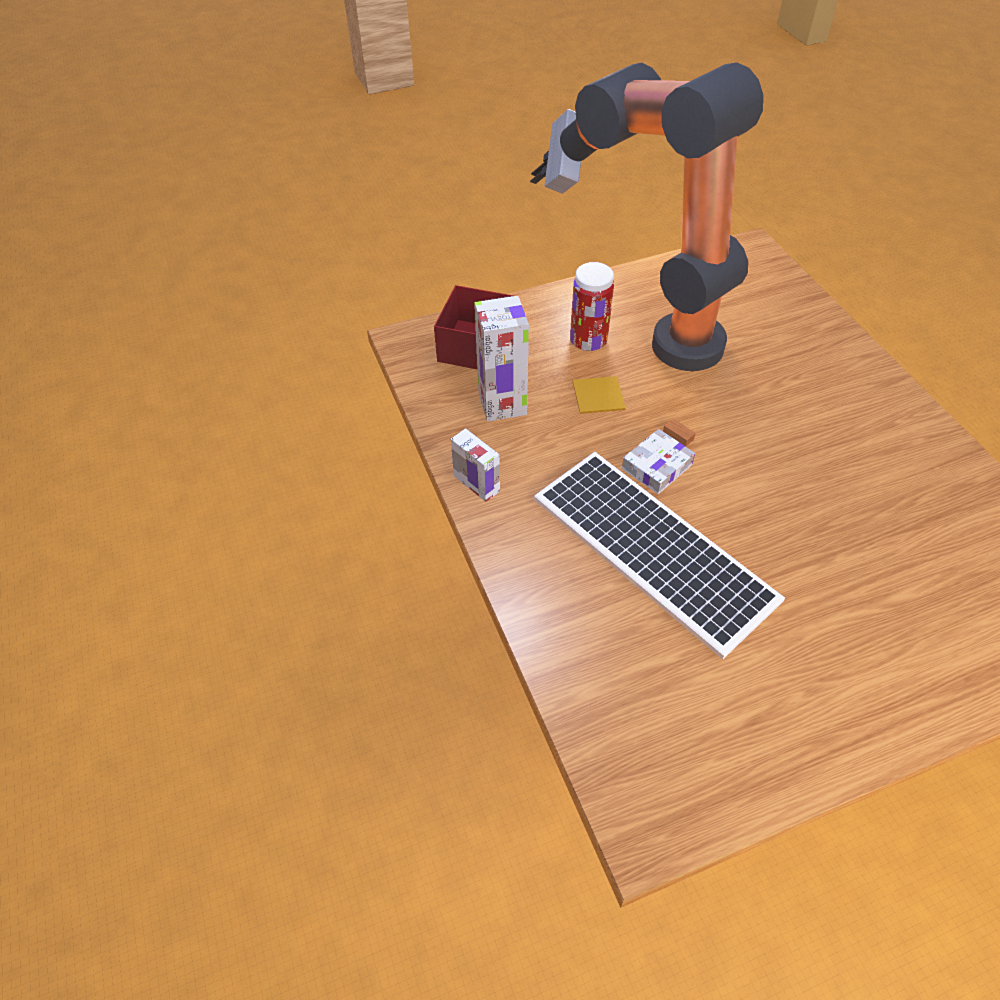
depth of the box at pixel [502, 357]
(Unit: m) No need to be exact. Format: JSON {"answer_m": 1.3}
What distance separates the jar at pixel [591, 306] from the camera? (Unit: m) No need to be exact. Format: JSON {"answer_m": 1.4}
How far back from the lens is the surface at [994, 947]? (Unit: m) No need to be exact. Format: JSON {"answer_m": 1.4}
